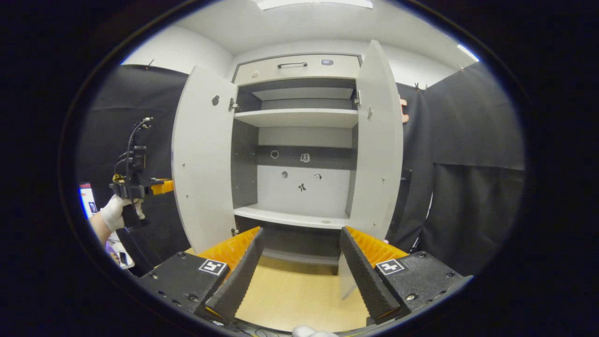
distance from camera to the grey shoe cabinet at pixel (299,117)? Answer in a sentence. The grey shoe cabinet at pixel (299,117) sits about 52.0cm away.
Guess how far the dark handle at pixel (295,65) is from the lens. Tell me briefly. Close to 44.0cm.
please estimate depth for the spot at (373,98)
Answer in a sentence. It's about 27.7cm away.
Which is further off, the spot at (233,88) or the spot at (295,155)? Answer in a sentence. The spot at (295,155) is the farther one.
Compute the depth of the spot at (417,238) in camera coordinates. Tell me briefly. Roughly 86.6cm.
